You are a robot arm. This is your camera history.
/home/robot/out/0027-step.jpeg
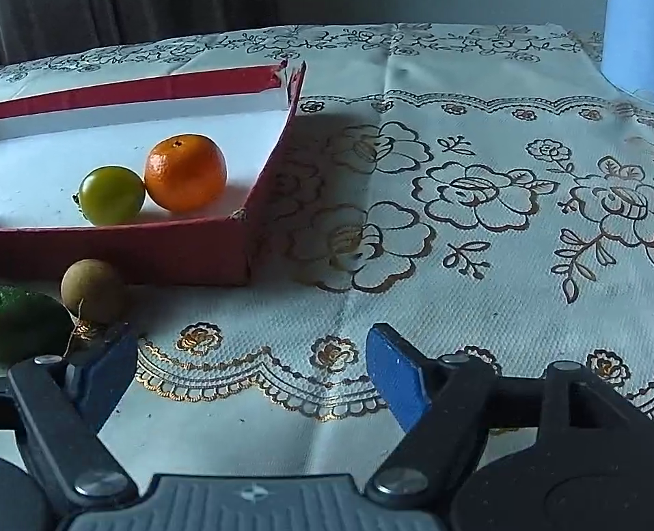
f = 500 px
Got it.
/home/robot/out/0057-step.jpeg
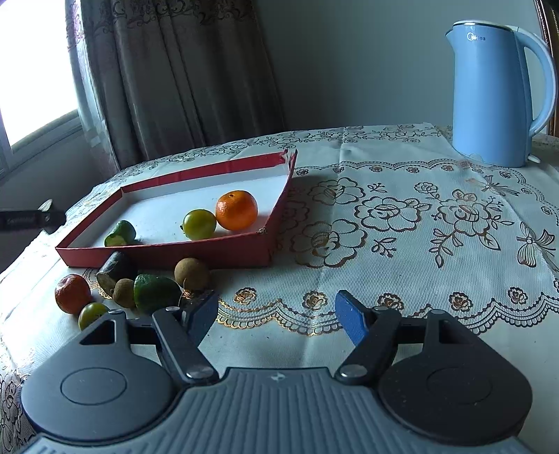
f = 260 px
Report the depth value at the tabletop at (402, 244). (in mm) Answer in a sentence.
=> It's about 201 millimeters away.
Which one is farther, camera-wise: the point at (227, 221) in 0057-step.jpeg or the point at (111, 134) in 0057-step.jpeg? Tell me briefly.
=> Looks like the point at (111, 134) in 0057-step.jpeg.
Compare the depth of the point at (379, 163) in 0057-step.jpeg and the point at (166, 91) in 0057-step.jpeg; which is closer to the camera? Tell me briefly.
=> The point at (379, 163) in 0057-step.jpeg.
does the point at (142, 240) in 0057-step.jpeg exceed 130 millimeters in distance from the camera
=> yep
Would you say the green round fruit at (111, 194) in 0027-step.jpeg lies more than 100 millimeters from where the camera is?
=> yep
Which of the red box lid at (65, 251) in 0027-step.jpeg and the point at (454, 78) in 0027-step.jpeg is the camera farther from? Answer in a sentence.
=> The point at (454, 78) in 0027-step.jpeg is deeper.
